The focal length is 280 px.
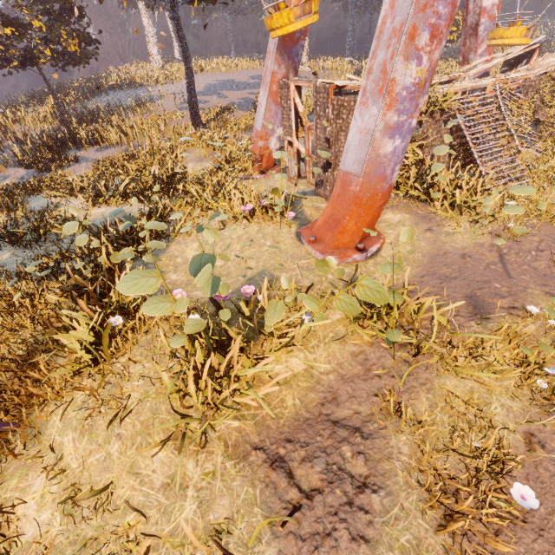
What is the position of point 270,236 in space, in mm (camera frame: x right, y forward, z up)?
(-249, 9391, 1394)

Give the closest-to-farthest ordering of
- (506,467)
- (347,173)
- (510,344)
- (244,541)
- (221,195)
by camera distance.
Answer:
(244,541), (506,467), (510,344), (347,173), (221,195)

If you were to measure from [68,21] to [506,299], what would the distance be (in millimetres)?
29495

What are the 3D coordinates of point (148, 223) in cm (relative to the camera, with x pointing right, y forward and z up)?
(-311, 670, 131)

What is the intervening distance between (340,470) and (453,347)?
2969 millimetres

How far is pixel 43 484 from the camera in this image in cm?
434

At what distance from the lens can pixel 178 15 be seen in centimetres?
1673

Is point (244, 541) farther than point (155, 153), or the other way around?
point (155, 153)

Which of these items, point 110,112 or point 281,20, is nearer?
point 281,20

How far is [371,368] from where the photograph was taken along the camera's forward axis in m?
5.39

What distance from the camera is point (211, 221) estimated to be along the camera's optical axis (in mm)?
10617

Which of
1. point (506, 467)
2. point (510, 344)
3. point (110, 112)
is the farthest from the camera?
point (110, 112)

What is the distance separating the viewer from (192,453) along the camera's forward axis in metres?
4.30

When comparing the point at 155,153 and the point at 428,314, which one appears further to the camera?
the point at 155,153

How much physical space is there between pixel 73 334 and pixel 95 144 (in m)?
21.0

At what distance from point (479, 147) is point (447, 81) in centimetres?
638

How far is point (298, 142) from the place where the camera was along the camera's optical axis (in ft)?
39.4

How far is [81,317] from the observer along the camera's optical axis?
538 cm

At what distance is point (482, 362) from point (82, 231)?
13002mm

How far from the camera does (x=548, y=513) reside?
11.5 feet

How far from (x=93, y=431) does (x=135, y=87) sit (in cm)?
4220

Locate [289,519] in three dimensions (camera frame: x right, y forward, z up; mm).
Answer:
(131, 3096, -2704)

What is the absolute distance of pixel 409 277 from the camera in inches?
299
